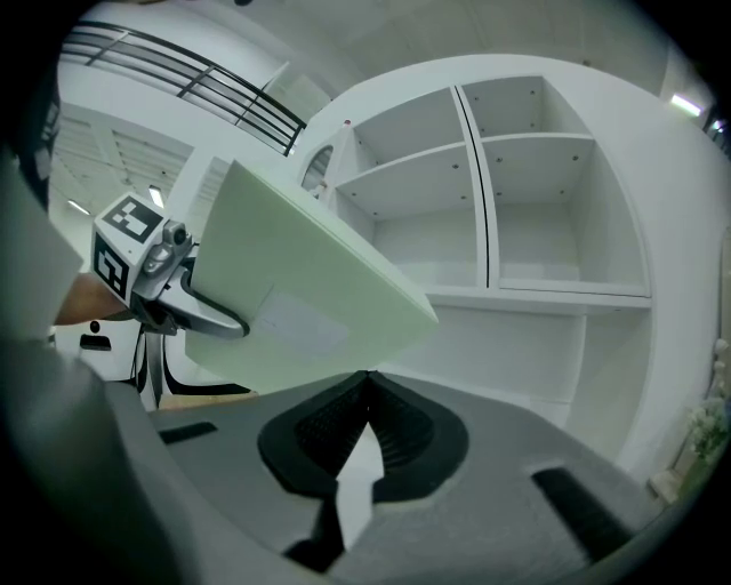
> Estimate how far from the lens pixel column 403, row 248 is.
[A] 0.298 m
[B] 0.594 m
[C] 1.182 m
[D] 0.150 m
B
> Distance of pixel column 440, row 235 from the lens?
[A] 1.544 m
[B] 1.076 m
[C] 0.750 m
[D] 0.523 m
D
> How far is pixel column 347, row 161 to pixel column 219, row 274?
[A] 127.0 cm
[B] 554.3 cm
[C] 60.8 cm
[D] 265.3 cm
C
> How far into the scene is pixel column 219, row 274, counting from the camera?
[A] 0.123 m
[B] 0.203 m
A
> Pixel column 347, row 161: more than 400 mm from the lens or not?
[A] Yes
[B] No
A
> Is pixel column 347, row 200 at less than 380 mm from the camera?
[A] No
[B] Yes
A
